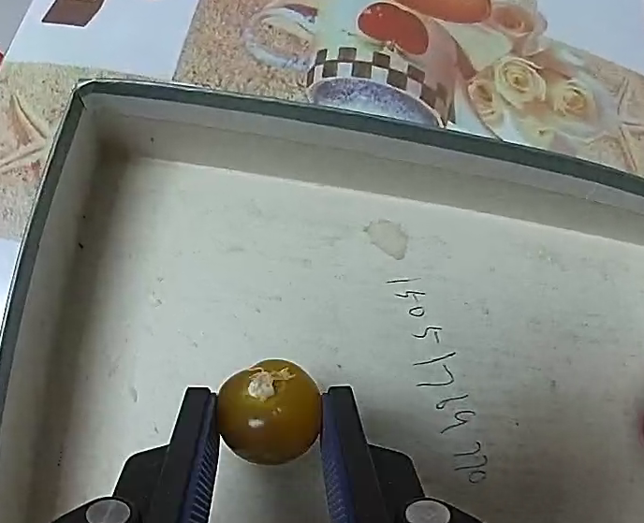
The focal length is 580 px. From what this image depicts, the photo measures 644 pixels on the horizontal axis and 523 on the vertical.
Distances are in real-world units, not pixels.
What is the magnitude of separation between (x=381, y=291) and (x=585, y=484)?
9.0 cm

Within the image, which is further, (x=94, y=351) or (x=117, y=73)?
(x=117, y=73)

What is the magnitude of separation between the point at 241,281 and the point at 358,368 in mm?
40

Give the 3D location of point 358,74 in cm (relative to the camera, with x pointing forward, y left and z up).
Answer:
(18.9, -1.3, 6.3)

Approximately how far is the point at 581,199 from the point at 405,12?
95 millimetres

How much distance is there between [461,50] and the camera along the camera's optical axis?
20.1 centimetres

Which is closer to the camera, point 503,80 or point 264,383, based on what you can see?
point 264,383

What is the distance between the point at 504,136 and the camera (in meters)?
0.194

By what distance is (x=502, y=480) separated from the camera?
0.154 m

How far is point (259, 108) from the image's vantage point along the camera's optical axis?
0.142 meters

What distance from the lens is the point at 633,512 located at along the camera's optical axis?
0.159 m

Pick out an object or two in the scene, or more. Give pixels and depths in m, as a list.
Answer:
- white tray (499, 179): 0.162 m
- yellow-green fruit (270, 413): 0.115 m

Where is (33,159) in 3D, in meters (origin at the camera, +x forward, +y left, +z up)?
(0.162, 0.089, 0.032)

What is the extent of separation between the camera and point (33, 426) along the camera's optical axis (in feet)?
0.424

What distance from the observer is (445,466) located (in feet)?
0.500

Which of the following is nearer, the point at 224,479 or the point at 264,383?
the point at 264,383

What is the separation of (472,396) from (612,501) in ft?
0.211

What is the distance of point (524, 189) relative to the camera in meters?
0.166
